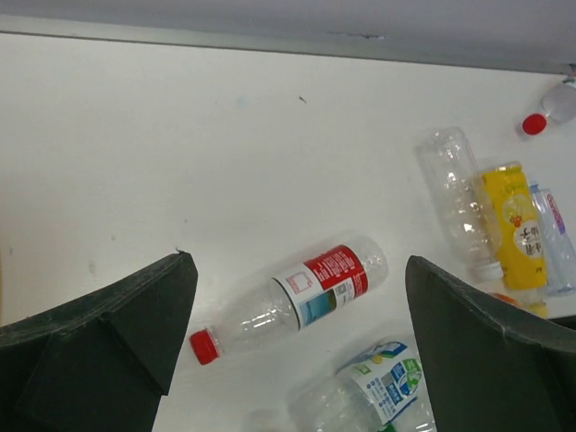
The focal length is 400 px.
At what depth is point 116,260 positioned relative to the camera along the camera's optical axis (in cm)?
42.7

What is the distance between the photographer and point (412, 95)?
60.0 cm

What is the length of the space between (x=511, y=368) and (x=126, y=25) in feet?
1.846

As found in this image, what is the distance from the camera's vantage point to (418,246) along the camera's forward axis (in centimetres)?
53.4

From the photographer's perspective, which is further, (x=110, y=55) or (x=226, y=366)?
(x=110, y=55)

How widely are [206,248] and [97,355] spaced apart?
1.225ft

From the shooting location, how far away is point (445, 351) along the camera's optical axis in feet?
0.332

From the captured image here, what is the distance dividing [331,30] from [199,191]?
12.54 inches

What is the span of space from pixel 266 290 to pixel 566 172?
0.575m

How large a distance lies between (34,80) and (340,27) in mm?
399

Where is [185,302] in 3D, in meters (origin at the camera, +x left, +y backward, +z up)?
(0.035, -0.141, -0.030)

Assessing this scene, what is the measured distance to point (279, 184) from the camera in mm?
501

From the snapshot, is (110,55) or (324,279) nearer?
(324,279)

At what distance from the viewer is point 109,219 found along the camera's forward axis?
0.436 meters

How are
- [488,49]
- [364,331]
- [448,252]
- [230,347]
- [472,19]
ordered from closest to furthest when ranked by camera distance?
[230,347]
[364,331]
[448,252]
[472,19]
[488,49]

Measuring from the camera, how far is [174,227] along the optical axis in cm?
45.2

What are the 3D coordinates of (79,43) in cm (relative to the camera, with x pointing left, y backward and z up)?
(24.1, -47.6, 20.0)

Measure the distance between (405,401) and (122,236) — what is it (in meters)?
0.344

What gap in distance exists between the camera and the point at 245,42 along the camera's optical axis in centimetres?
54.4

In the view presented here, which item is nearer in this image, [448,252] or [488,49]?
[448,252]

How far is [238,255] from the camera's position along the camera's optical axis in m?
0.464

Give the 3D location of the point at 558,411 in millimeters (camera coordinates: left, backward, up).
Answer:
(-39, -54, -28)

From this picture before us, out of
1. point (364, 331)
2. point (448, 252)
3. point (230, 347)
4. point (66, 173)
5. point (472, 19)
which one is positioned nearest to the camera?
point (230, 347)
